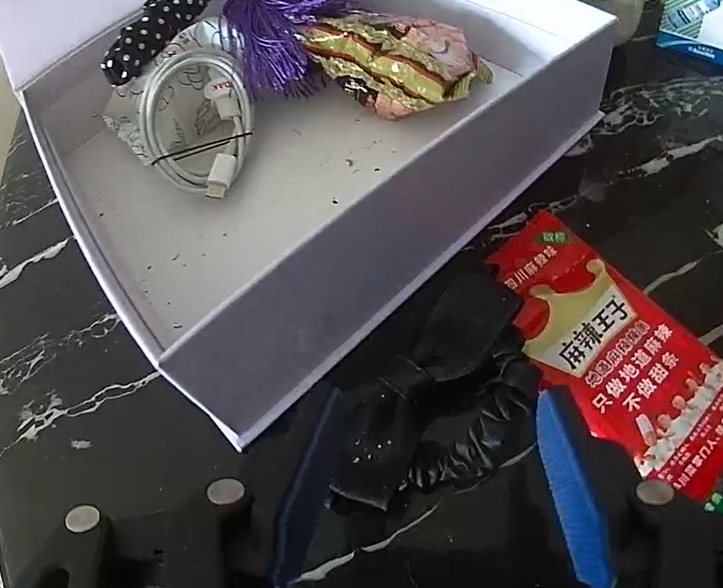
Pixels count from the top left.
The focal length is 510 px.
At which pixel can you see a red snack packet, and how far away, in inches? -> (637,376), 5.7 in
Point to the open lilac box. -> (415,220)
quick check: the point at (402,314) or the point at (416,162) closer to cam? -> point at (416,162)
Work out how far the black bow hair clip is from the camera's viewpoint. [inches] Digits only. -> 6.0
